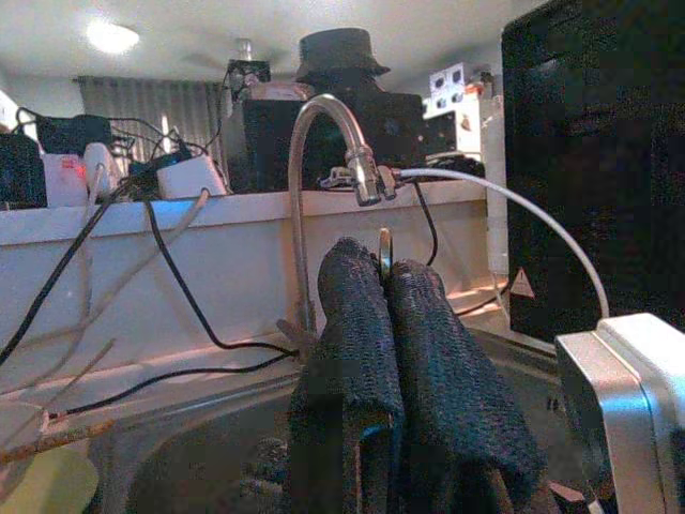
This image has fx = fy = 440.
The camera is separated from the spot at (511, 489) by 56 millimetres.
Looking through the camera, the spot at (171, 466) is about 416 millimetres away.
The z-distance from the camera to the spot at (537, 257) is 579 millimetres.
